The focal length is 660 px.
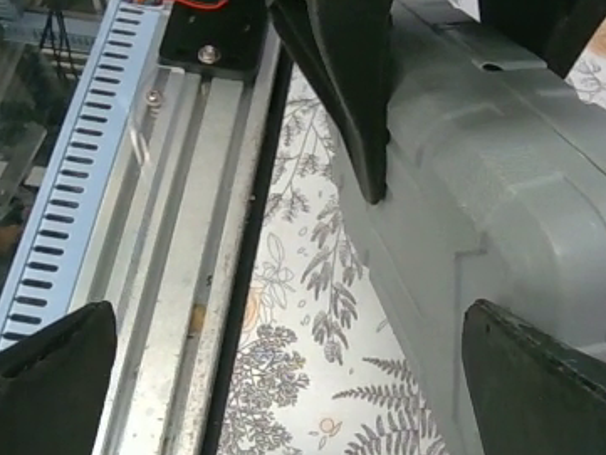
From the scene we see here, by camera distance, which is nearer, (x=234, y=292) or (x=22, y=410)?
(x=22, y=410)

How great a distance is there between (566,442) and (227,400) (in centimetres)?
28.8

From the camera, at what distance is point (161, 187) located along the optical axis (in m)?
0.417

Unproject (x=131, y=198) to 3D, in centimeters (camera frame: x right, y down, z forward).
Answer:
(-10.7, -1.8, 41.1)

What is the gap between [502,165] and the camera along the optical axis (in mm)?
145

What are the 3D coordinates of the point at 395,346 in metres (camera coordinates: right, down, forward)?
(0.054, 0.069, 0.382)

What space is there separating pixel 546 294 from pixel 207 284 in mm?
284

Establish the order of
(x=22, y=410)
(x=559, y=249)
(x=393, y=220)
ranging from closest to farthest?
(x=22, y=410) < (x=559, y=249) < (x=393, y=220)

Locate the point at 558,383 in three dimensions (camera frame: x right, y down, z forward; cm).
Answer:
(3.7, 2.3, 9.6)

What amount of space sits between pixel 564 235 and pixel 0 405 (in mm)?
101

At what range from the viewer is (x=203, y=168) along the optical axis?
426mm

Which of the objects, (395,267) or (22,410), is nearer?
(22,410)

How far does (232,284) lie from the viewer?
0.393 meters

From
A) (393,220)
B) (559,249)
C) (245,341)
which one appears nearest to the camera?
(559,249)

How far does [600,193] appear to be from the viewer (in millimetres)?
132

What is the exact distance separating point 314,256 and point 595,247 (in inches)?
11.18

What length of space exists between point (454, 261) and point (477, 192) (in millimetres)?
25

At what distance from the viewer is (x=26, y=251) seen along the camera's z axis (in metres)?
0.390

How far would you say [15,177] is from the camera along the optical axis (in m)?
0.411

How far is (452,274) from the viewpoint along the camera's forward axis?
6.62 inches

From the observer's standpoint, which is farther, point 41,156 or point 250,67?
point 250,67

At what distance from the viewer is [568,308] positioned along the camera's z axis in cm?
12.6
